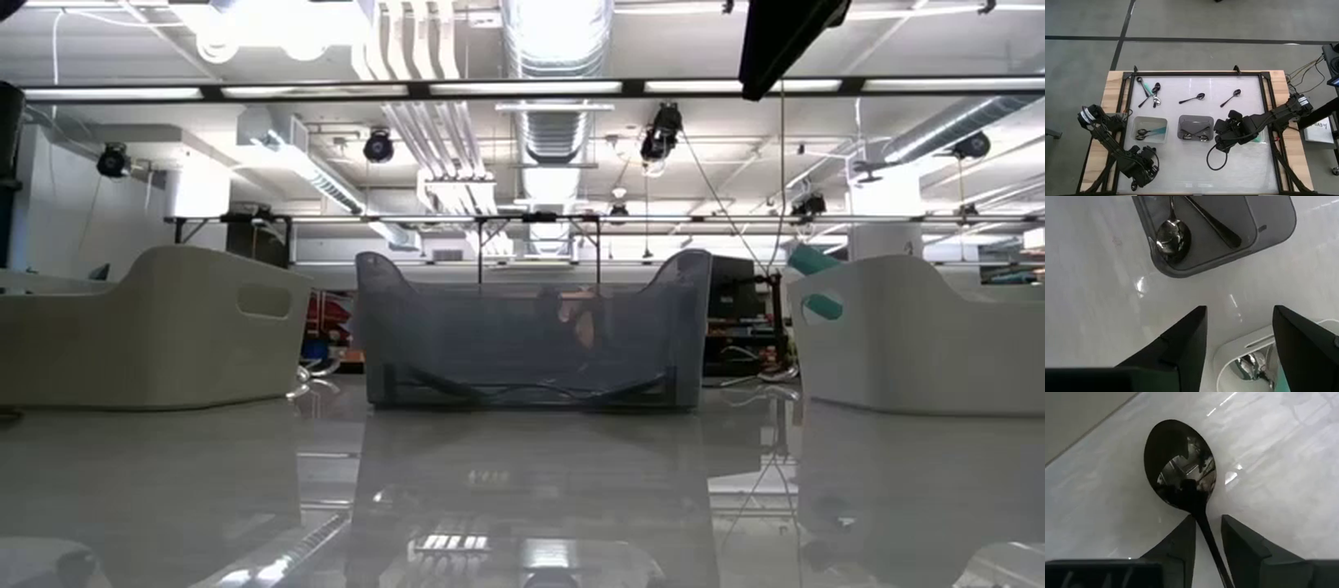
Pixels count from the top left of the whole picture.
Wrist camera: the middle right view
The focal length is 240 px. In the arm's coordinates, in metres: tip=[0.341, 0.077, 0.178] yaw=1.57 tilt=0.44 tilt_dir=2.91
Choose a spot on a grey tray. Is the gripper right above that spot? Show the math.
Grey tray: at (1210, 205)
Going straight down, the gripper lands at: (1216, 303)
Gap right in the picture ≈ -0.008 m
Gap up in the picture ≈ 0.119 m
Picture right, in the arm's axes = (cos(yaw), sin(yaw)) = (cos(1.57), sin(1.57)) = (0.001, 1.000)
Picture up, in the arm's axes = (-sin(yaw), cos(yaw)) = (-1.000, 0.001)
Move = gap right × picture right + gap up × picture up = -0.008 × (0.001, 1.000) + 0.119 × (-1.000, 0.001) = (-0.119, -0.008) m
Goal = tip + move = (0.341, 0.077) + (-0.119, -0.008) = (0.222, 0.069) m
Distance to move = √((-0.119)² + (-0.008)²) = 0.119 m
Lined up (within 0.02 m)? 0.119 ≥ 0.02, so no
